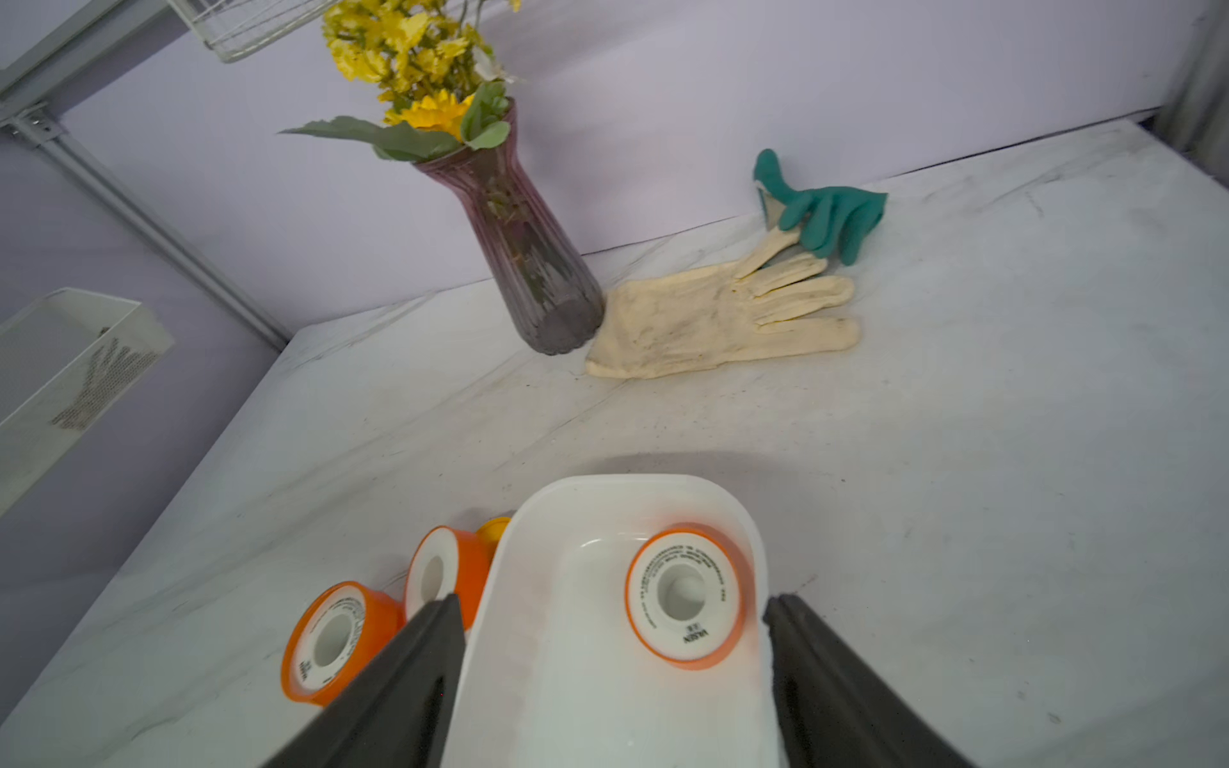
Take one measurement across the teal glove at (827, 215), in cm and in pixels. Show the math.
Physical size ≈ 10.9 cm
Endpoints: (760, 190), (869, 232)
Size in pixels = √((869 - 760)² + (232 - 190)²) = 117 px
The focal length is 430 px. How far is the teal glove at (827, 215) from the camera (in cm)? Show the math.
Distance = focal length · physical size / size in pixels = 430 · 10.9 / 117 = 40.1 cm
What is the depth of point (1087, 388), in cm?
27.7
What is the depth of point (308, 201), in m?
0.580
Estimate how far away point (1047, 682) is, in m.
0.207
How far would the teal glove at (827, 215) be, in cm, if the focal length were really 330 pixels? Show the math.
Distance = focal length · physical size / size in pixels = 330 · 10.9 / 117 = 30.7 cm
